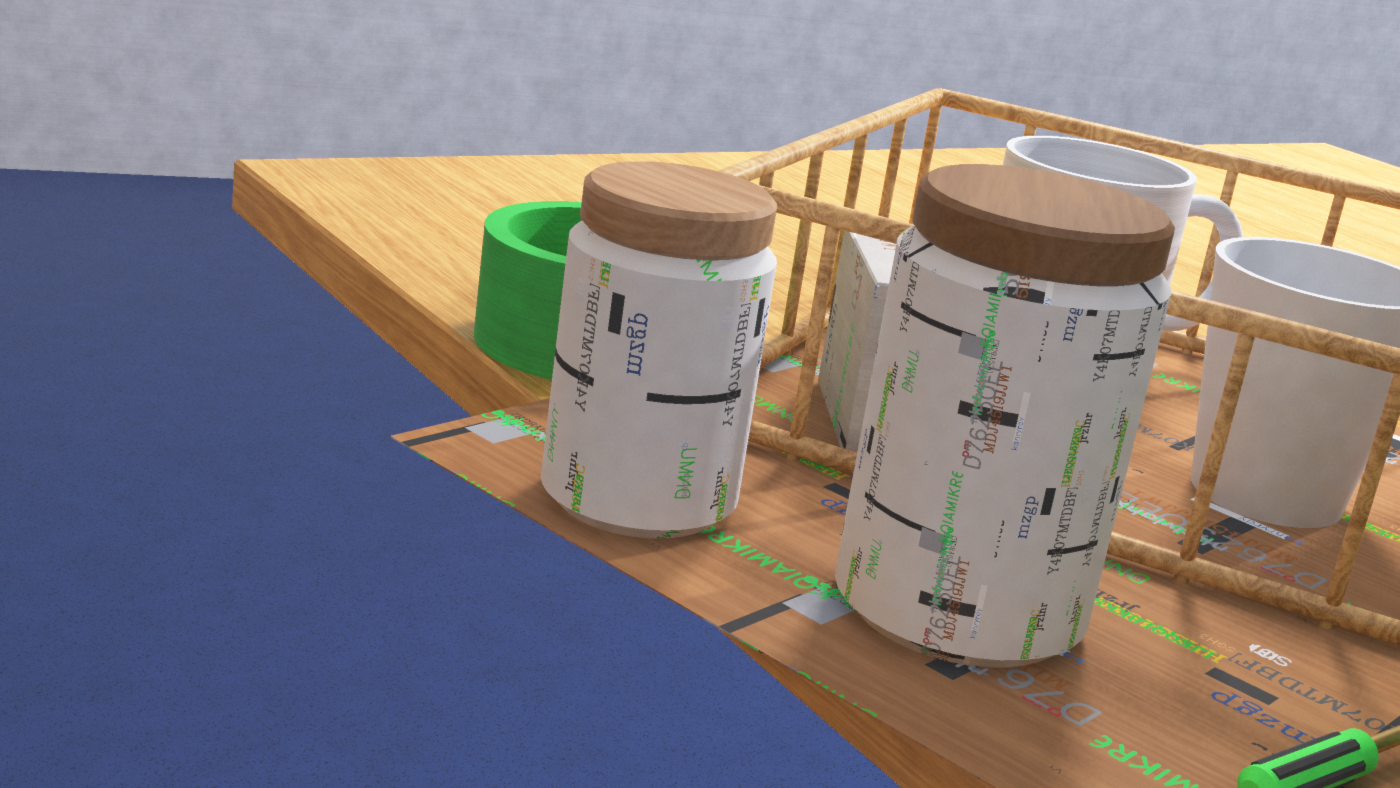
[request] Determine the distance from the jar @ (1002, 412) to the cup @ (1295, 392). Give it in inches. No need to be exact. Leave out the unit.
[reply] 8
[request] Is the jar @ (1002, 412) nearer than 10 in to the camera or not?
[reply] no
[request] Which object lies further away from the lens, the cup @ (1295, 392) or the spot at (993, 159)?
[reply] spot at (993, 159)
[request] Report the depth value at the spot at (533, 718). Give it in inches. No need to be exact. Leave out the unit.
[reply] 81
